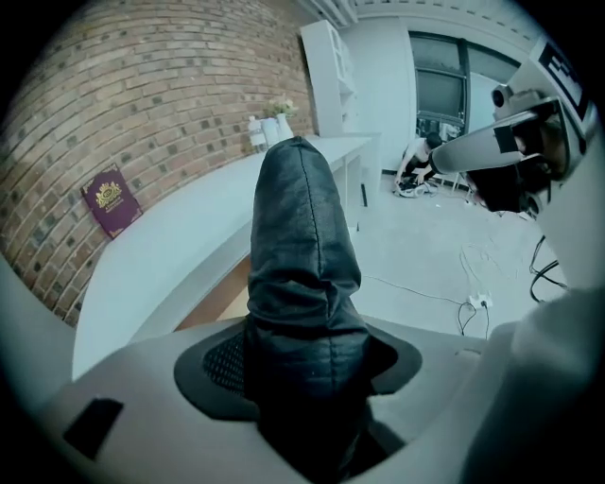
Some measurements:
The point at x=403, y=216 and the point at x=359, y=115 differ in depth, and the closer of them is the point at x=403, y=216.
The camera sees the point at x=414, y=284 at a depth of 79.6 centimeters.
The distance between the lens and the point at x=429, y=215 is 127.1 centimeters.
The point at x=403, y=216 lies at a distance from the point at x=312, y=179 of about 161.6 centimeters.
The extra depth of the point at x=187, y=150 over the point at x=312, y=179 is 36.3 centimeters.
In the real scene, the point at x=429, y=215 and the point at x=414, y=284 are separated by 101.5 centimeters, point to point.
